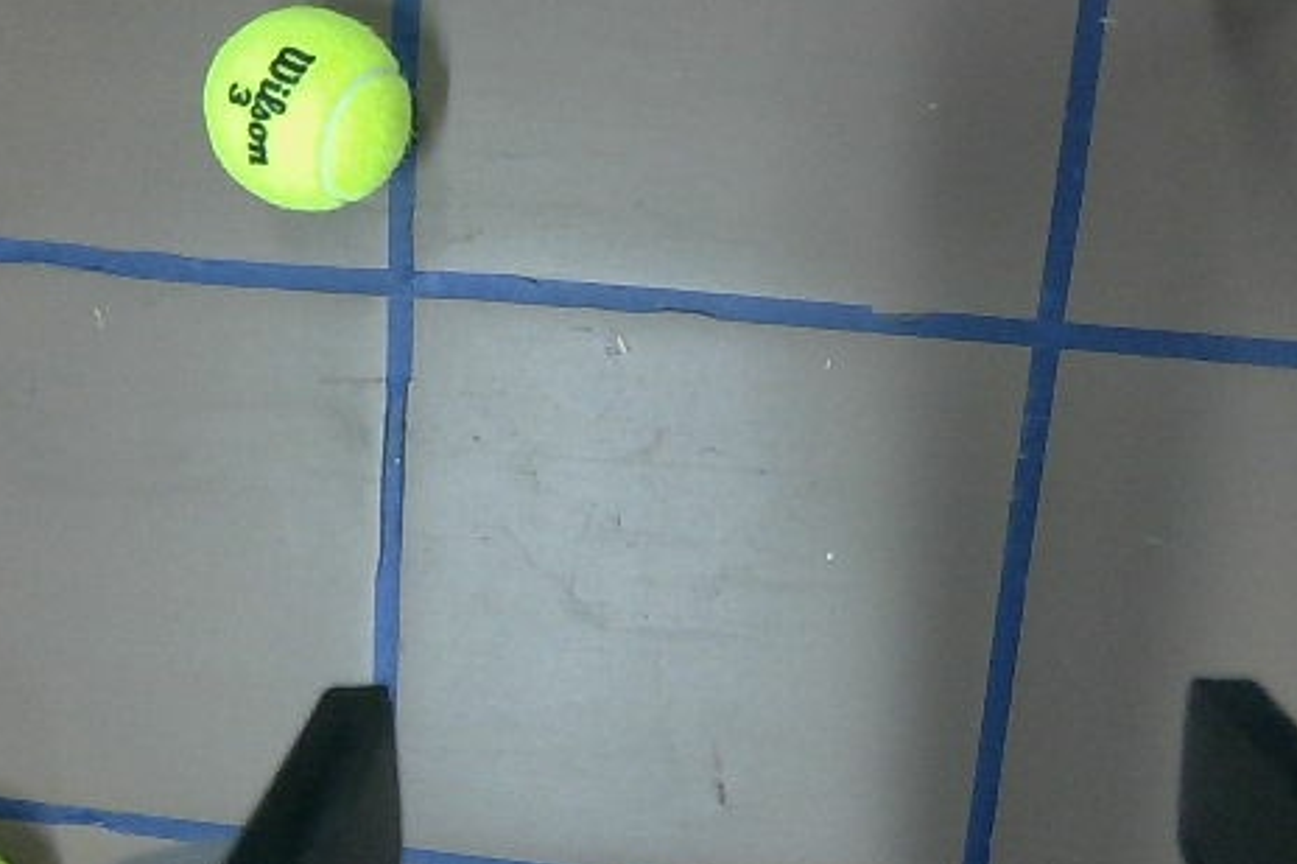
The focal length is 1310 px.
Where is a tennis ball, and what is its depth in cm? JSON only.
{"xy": [308, 96], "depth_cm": 41.3}
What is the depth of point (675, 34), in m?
0.458
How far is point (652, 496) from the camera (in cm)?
49.2
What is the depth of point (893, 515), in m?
0.486
